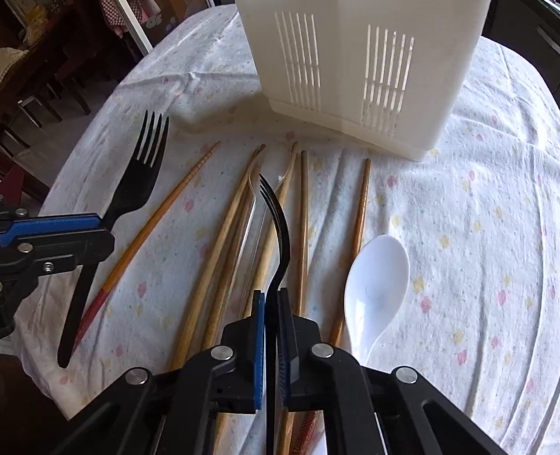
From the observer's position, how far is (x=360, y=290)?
0.479ft

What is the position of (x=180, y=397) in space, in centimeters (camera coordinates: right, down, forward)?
(-2.6, 4.5, 5.8)

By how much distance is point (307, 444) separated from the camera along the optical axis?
0.384 feet

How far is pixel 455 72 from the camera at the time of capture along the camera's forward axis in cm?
9.6

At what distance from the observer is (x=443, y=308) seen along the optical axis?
13.6cm

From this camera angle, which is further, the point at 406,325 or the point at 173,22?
the point at 173,22

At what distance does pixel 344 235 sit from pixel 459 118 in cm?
15.7

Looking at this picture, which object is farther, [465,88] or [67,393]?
[465,88]

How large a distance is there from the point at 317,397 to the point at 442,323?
0.11 metres

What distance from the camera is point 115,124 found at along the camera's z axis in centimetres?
25.1

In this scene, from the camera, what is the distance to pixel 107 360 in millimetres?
151

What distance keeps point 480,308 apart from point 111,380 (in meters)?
0.25

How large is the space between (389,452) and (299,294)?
10.4 cm

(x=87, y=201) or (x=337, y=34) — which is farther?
(x=87, y=201)

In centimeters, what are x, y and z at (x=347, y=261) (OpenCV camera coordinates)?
(4.0, 2.0, 15.6)

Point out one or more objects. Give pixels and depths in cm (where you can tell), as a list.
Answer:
- clear plastic utensil (250,225)
- white spoon (376,278): 14.7 cm
- white slotted utensil holder (356,32): 10.7 cm

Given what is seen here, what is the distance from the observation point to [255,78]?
0.23m

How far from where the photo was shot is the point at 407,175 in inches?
6.71
